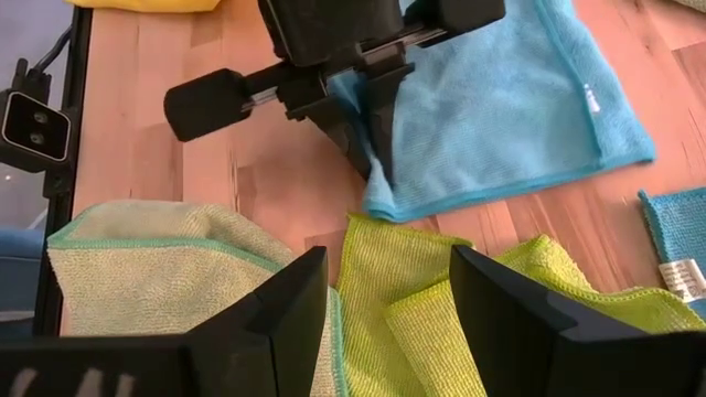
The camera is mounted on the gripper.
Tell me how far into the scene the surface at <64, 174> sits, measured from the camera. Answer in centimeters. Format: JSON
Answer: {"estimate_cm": 28.3}
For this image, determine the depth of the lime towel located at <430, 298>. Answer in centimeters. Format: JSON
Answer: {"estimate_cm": 19.3}
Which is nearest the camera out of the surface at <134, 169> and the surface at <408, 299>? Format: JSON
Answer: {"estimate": "surface at <408, 299>"}
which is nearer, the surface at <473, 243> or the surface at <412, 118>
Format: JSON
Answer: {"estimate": "surface at <473, 243>"}
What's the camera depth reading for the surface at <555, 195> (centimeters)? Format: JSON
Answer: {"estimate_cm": 22.0}
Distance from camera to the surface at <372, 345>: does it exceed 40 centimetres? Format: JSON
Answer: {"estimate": false}
